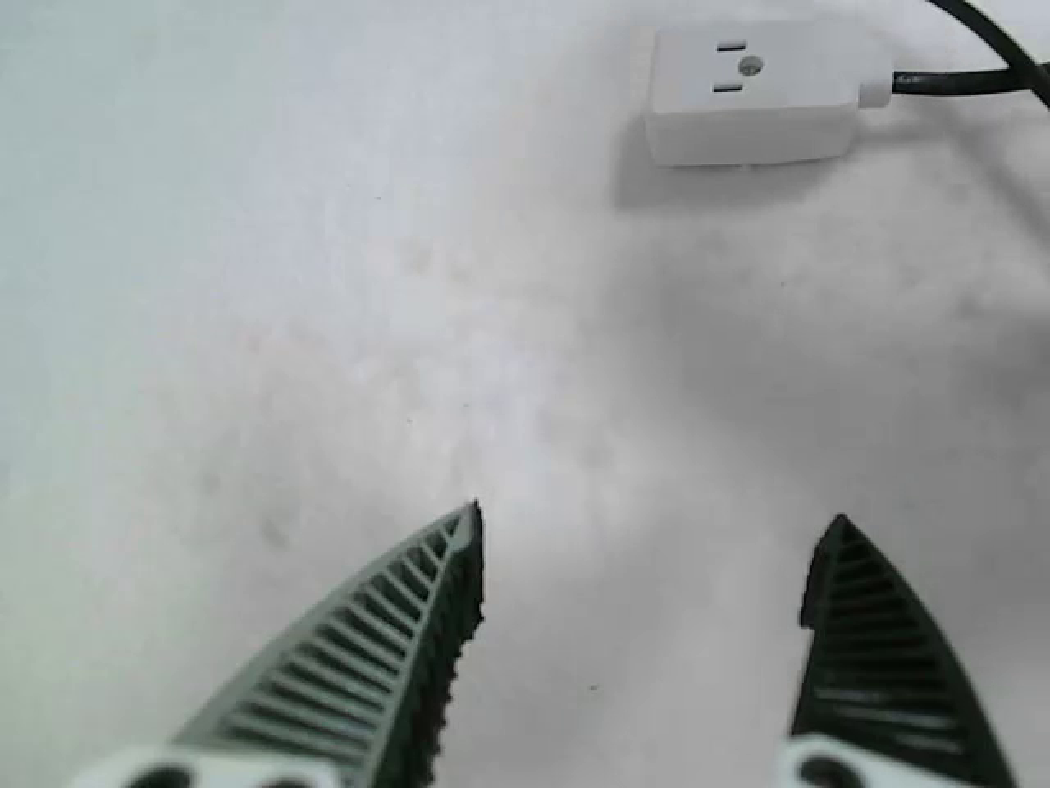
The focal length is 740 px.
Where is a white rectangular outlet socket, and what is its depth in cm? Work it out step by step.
Pixel: (753, 91)
Edge pixels: (648, 96), (890, 90)
Size in the image = √((890 - 648)² + (96 - 90)²) = 242 px
Actual size ≈ 5.6 cm
Depth = focal length × actual size / size in the image = 740 × 5.6 / 242 = 17.1 cm
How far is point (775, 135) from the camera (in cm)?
17.8
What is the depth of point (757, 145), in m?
0.182
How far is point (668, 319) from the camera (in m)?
0.185
